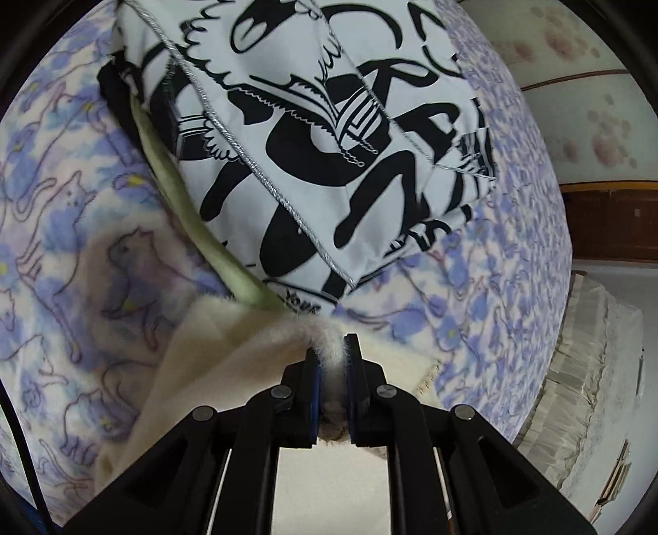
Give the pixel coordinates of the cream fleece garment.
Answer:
[214,371]

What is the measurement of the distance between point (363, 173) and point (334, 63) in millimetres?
73

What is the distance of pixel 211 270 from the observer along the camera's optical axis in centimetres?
16.7

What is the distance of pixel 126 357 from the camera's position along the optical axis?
0.14 metres

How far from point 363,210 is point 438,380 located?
248 millimetres

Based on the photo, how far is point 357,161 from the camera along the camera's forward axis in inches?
4.95

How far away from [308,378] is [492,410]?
52.8cm

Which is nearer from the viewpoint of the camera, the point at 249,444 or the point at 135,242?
the point at 249,444

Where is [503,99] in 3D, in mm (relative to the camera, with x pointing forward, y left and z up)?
(461, -513, 523)

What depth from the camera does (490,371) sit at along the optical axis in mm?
357

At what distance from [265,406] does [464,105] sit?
26.4cm

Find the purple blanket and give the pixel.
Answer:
(54, 231)

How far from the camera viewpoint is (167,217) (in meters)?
0.15

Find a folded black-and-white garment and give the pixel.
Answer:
[329, 136]

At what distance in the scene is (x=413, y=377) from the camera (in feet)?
0.83

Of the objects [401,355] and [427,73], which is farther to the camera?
[401,355]

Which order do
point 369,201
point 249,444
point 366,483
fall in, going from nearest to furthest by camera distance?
1. point 249,444
2. point 369,201
3. point 366,483

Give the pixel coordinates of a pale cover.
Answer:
(596, 371)

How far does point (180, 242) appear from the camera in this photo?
0.15 m

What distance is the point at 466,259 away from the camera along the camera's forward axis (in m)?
0.30

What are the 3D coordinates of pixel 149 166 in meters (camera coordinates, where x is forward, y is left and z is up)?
(0.135, 0.127, 0.080)
